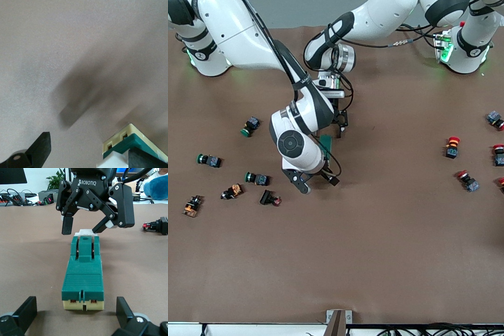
[request] What's the camera's distance to the switch at <131, 144>? No need to be exact. Reply in plain English.
[reply] From where the picture was taken, the switch at <131, 144> is about 5 inches away.
[request] So is the white handle at <113, 162> left of the fingers, or right of them? Reply in plain English.
[reply] Compared with the jaws, the white handle at <113, 162> is off to the right.
[request] Camera frame question: should the TCP go up or down to point at the white handle at <113, 162>? Reply in plain English.
[reply] To aim directly at the white handle at <113, 162>, the end effector must shift, in its own camera frame, down.
[request] Horizontal alignment with the switch at <131, 144> requires moving which way, left or right? Reply in plain English.
[reply] From the hand's current position, the switch at <131, 144> is to the right.
